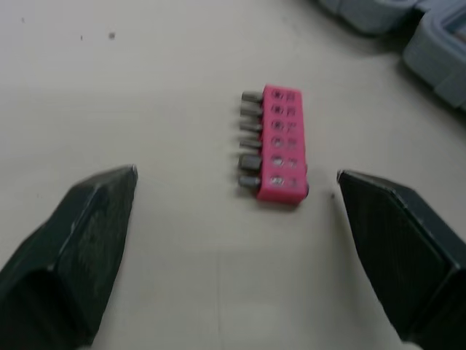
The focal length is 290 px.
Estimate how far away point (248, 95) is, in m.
0.135
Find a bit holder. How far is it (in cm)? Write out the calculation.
Location: (280, 145)
Endpoints: (241, 147), (304, 144)
Size in pixels = sqrt((304 - 241)^2 + (147 - 144)^2) = 63 px
True size ≈ 2.7 cm
Distance from the camera = focal length * true size / size in pixels = 290 * 2.7 / 63 = 12.4 cm
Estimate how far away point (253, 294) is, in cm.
10.2
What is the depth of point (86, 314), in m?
0.062
